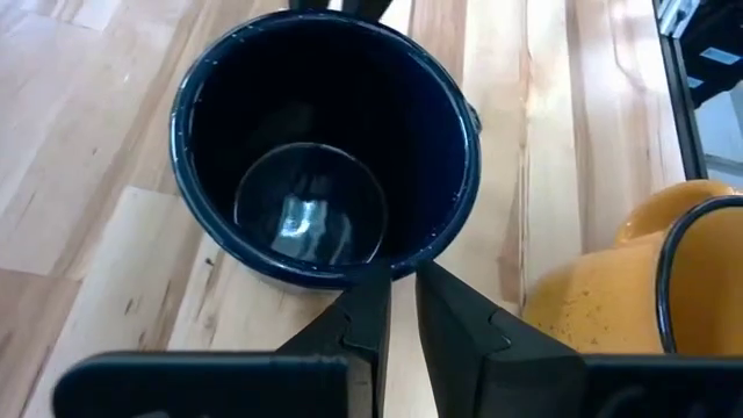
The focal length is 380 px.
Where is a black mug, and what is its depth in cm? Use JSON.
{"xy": [326, 123], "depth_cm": 16.1}
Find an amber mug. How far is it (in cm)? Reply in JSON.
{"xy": [646, 296], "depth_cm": 13.2}
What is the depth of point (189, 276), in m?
0.180
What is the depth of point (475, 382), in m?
0.062
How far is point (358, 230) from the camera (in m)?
0.162
